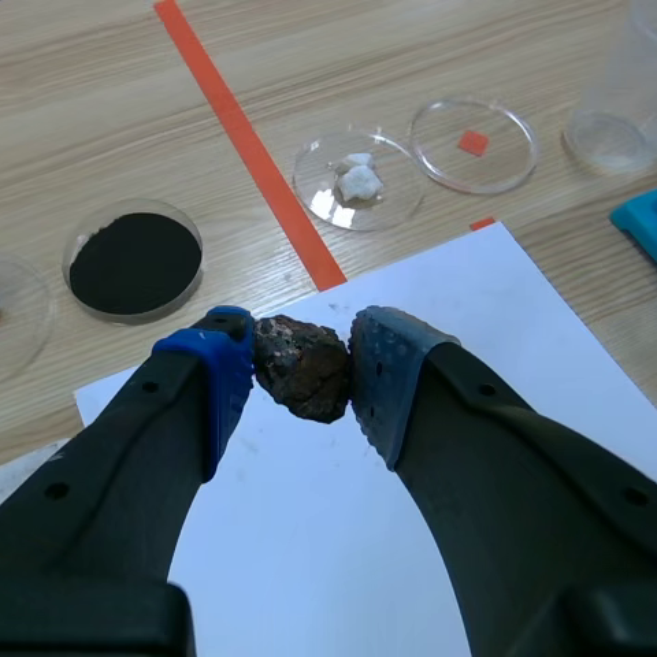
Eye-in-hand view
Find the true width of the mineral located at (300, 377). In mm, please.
25 millimetres
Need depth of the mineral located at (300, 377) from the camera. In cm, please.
14 centimetres
